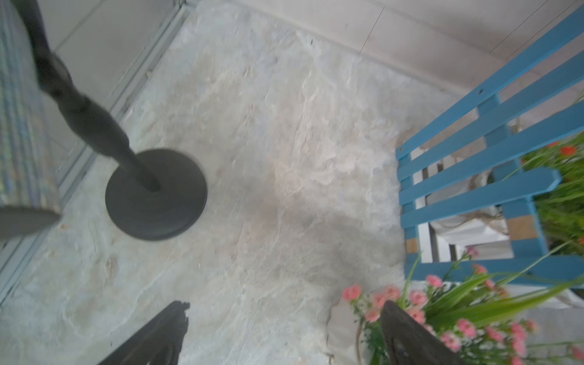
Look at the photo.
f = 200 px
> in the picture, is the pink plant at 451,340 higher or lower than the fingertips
The pink plant at 451,340 is lower in the picture.
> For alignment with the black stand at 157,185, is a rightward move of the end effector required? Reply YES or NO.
NO
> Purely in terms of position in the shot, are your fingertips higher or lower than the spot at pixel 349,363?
In the shot, the fingertips appear higher than the spot at pixel 349,363.
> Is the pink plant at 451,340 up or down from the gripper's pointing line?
For pointing at the pink plant at 451,340, the required vertical shift in the gripper frame is down.
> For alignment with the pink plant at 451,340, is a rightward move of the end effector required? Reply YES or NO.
YES
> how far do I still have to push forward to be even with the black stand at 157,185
Around 157 millimetres forward.
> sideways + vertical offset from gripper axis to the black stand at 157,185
It's 154 millimetres left and 20 millimetres down in the gripper's frame.
